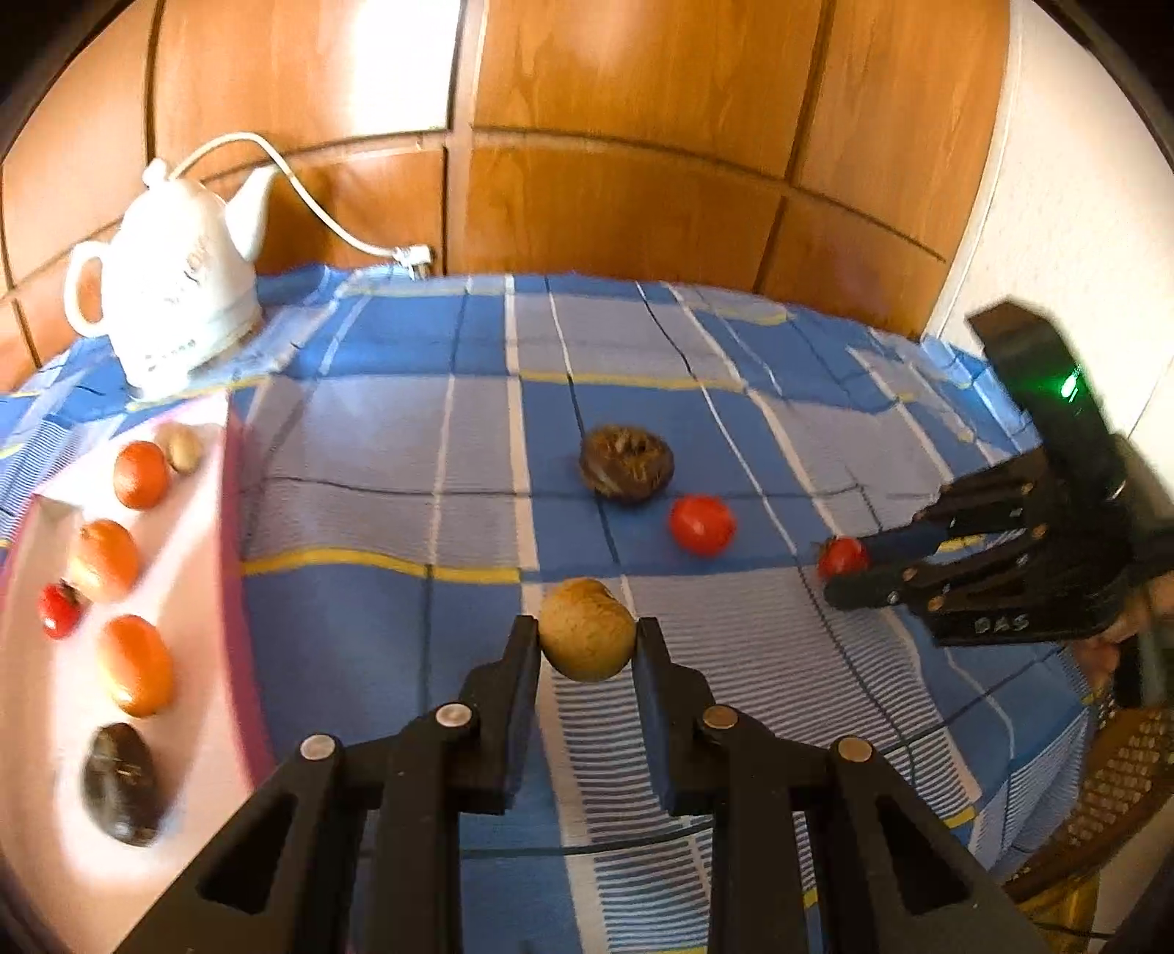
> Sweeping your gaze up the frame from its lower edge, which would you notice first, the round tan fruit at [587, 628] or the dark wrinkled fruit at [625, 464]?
The round tan fruit
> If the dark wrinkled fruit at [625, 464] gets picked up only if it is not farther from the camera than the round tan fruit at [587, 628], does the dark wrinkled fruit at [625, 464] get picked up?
No
